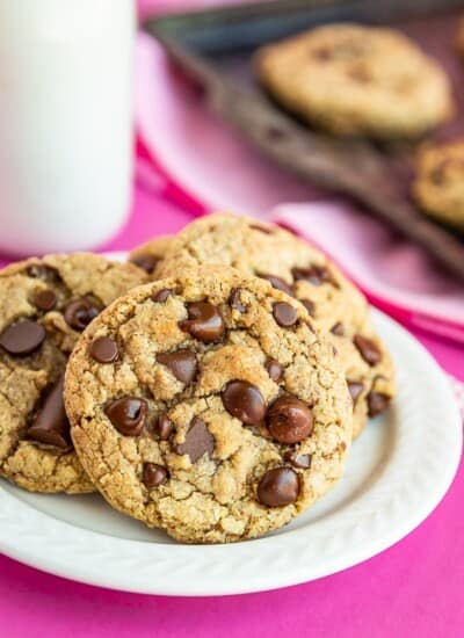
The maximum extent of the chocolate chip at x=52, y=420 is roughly 2 cm.
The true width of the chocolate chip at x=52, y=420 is 1 cm.
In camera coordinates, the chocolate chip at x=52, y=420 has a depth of 42 cm.
